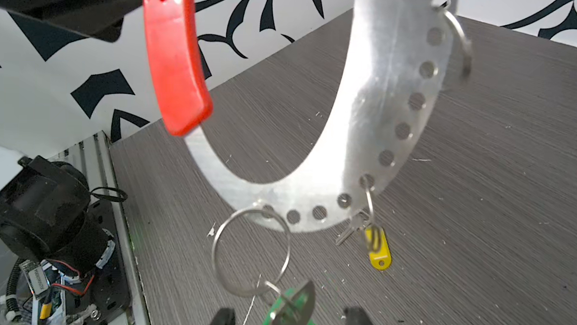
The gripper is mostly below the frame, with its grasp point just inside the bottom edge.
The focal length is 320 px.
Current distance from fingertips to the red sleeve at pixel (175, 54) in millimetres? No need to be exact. 83
